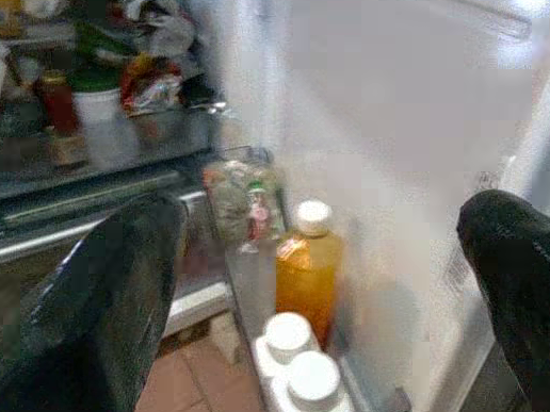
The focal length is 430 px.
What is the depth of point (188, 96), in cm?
79.0
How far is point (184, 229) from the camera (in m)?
0.101
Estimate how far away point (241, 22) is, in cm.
65.3
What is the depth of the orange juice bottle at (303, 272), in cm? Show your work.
Real size ≈ 5.8 cm
Edges: (276, 271), (339, 275)
Size in the image = √((339 - 276)² + (275 - 271)²) = 63 px
Distance = focal length × real size / size in the image = 430 × 5.8 / 63 = 39.6 cm
